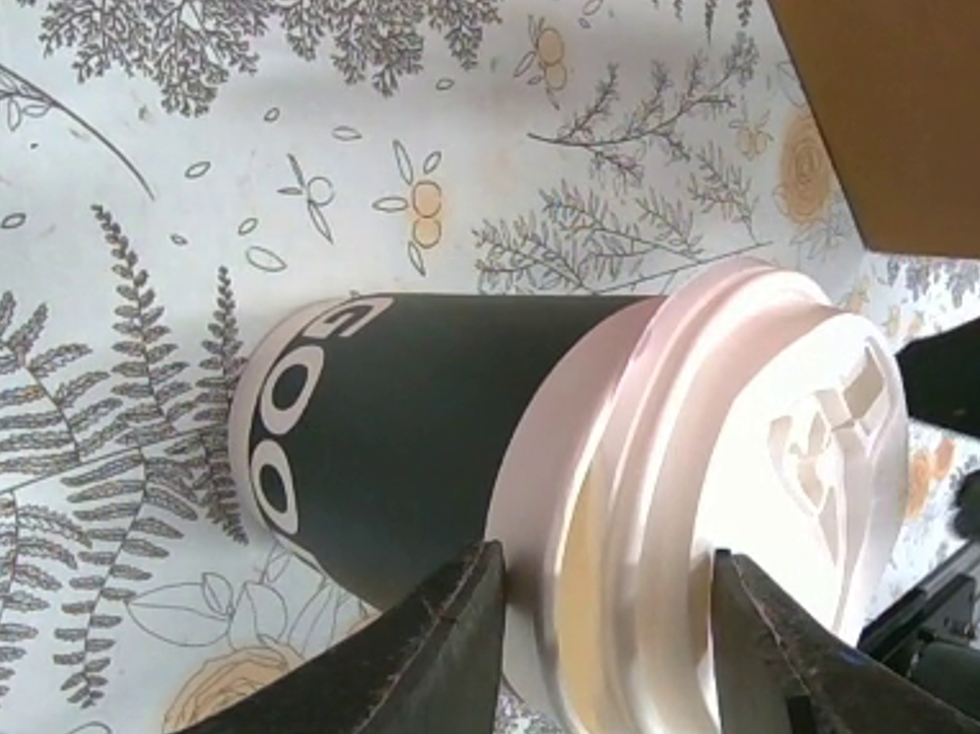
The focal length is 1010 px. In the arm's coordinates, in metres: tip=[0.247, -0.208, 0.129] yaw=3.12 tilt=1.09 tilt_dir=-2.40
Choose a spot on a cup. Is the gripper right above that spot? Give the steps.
Cup: pixel (611, 437)
Where the gripper would land: (606, 569)
Gap right in the image: about -0.002 m
Gap up in the image: about 0.021 m
Image right, in the arm's axes = (cos(yaw), sin(yaw)) = (cos(3.12), sin(3.12)) = (-1.000, 0.022)
Image up, in the arm's axes = (-sin(yaw), cos(yaw)) = (-0.022, -1.000)
Move = gap right * image right + gap up * image up = -0.002 * (-1.000, 0.022) + 0.021 * (-0.022, -1.000) = (0.002, -0.021) m
Target = tip + move = (0.247, -0.208) + (0.002, -0.021) = (0.249, -0.229) m
Length of the move = sqrt(0.002^2 + (-0.021)^2) = 0.021 m
Lined up (within 0.02 m)? 0.021 >= 0.02, so no
